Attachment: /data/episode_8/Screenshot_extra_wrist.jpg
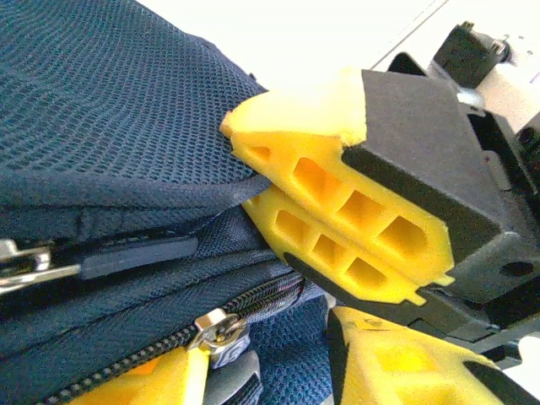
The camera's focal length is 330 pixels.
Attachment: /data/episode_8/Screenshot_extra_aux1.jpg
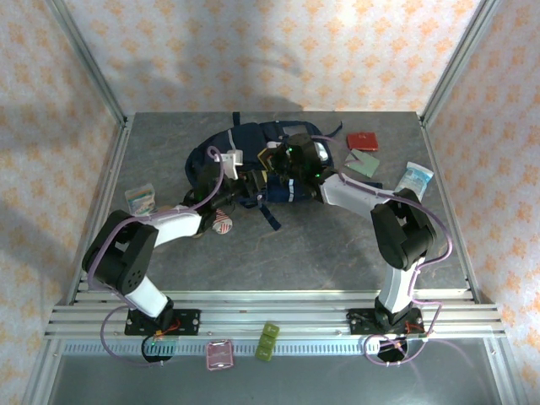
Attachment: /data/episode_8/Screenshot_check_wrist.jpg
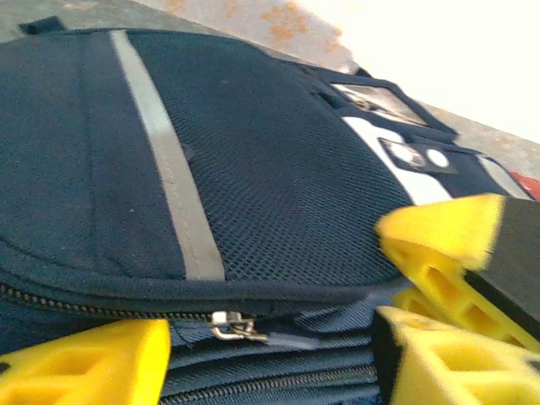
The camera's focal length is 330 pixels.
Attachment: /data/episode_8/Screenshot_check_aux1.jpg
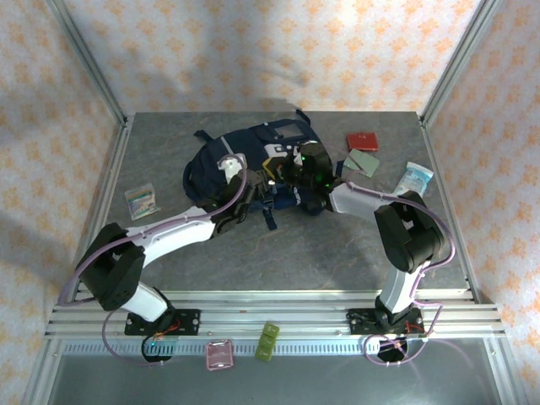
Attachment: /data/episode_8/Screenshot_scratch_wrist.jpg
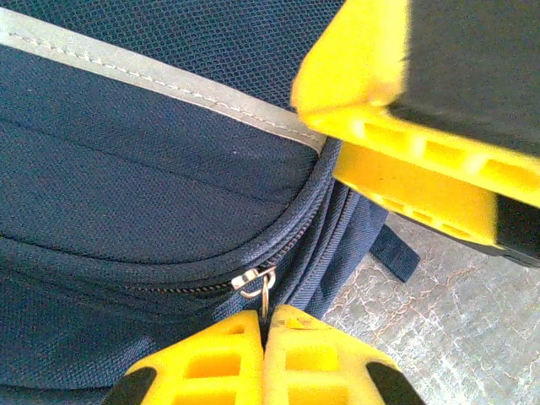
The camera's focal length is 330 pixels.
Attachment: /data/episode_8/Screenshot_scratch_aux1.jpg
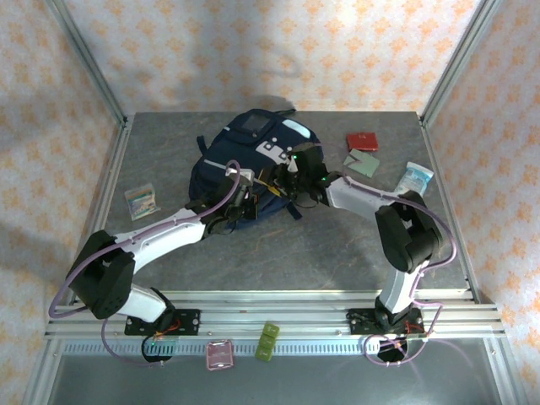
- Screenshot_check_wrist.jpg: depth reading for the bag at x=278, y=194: 4.5 in
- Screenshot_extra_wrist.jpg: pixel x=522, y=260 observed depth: 2.5 in
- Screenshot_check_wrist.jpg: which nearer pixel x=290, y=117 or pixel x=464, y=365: pixel x=464, y=365
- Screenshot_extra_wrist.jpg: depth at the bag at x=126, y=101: 3.1 in
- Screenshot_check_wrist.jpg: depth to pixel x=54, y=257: 3.0 in
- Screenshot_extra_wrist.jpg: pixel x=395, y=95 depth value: 3.1 in
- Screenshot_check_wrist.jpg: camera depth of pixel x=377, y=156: 5.9 in
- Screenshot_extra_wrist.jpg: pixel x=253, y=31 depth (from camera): 20.6 in
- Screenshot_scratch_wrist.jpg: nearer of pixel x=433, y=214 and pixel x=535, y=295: pixel x=433, y=214
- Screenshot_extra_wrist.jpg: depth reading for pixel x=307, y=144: 2.8 in
